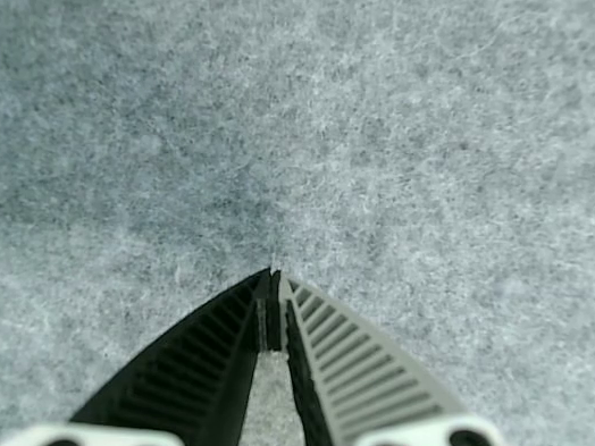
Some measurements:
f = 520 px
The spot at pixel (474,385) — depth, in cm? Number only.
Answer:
14.6
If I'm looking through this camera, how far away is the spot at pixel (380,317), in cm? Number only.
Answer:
14.0
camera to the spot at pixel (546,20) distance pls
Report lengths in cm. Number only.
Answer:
12.1
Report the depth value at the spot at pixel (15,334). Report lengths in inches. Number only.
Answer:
5.5
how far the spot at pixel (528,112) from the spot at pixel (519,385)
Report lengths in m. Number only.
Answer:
0.075
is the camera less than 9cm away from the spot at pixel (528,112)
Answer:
No.
